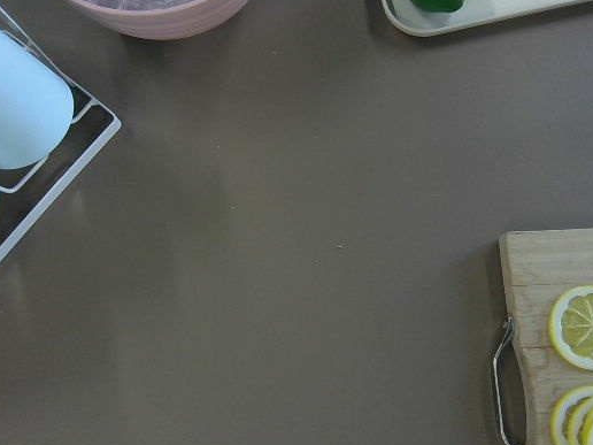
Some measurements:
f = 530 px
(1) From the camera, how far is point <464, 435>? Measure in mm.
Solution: 391 mm
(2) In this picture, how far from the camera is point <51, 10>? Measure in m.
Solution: 0.457 m
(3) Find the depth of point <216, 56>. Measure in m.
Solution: 0.449 m
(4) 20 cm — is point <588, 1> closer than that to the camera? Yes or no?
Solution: no
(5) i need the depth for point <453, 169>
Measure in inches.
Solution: 16.9 in
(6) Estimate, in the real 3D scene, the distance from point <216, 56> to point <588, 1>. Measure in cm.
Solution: 32.2 cm
